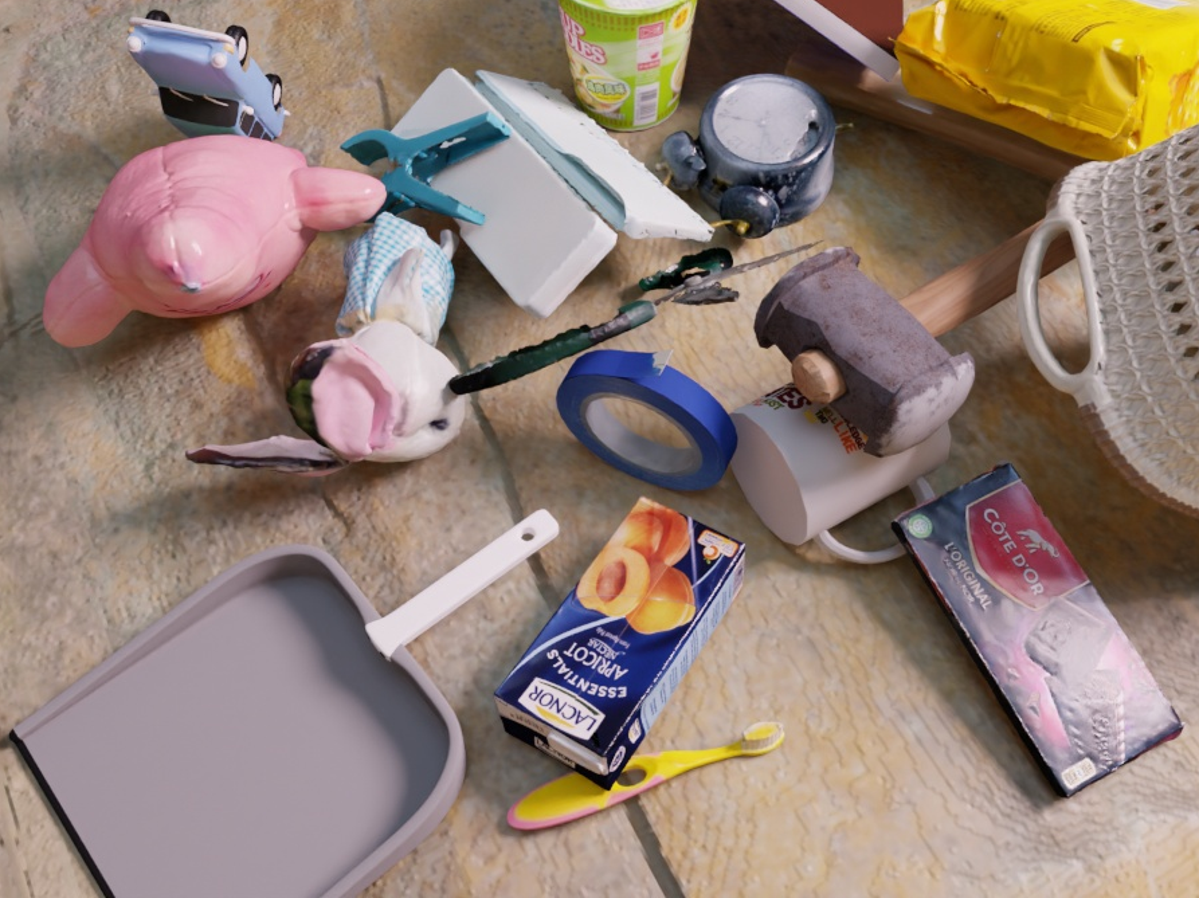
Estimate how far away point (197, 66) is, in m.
0.690
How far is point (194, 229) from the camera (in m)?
0.604
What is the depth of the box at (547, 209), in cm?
73.0
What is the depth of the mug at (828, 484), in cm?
63.4
